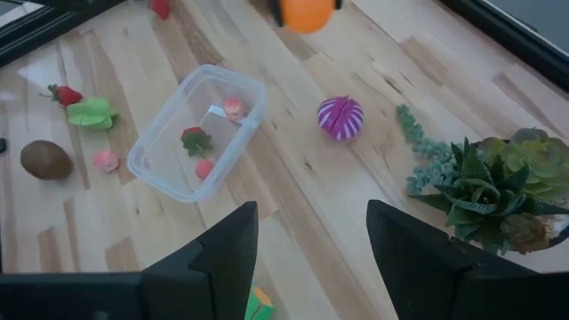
closest to cam between the red strawberry located at <66, 96> and the purple striped ball located at <340, 111>?
[A] the red strawberry
[B] the purple striped ball
B
Looking at the picture, what's the actual width of the purple striped ball located at <340, 111>?
[A] 1.2 in
[B] 2.1 in
[C] 0.4 in
[D] 0.7 in
B
How long would a straight line from the red strawberry located at <66, 96> to the purple striped ball located at <340, 111> be?
[A] 12.0 in
[B] 8.3 in
[C] 17.5 in
C
